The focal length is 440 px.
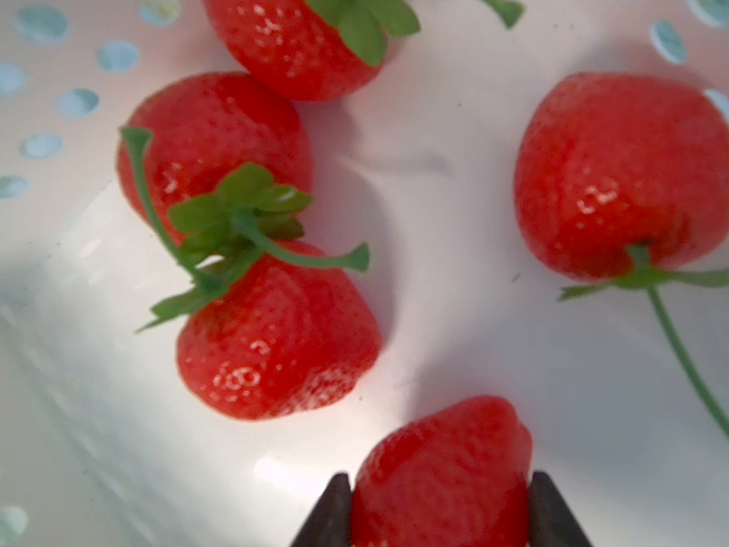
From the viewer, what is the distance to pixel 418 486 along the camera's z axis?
82mm

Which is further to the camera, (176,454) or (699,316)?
(176,454)

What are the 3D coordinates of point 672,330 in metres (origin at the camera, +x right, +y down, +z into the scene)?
(0.074, 0.013, 0.096)

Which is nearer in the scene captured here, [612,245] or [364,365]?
[612,245]

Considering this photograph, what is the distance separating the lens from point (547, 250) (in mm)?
78

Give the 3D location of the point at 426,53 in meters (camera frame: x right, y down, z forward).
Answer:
(0.016, -0.051, 0.104)

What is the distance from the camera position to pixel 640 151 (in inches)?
2.60

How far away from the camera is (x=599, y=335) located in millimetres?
101

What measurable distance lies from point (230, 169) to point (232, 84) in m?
0.02

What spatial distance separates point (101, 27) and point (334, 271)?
0.236 feet

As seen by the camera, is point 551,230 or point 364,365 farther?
point 364,365

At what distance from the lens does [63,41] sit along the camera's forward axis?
0.10m

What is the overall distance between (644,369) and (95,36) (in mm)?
146

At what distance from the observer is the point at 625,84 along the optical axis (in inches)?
2.79

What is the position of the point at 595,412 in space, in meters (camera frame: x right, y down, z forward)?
(0.058, 0.032, 0.104)

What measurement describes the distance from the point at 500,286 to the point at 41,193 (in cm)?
13.0

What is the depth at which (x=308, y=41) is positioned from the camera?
8.7 cm

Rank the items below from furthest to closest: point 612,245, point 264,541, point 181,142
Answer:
point 264,541, point 181,142, point 612,245

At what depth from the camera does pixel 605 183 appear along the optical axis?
68 mm

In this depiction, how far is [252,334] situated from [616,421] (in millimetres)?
88

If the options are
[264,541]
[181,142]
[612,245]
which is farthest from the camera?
[264,541]

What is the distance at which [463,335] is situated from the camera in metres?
0.11
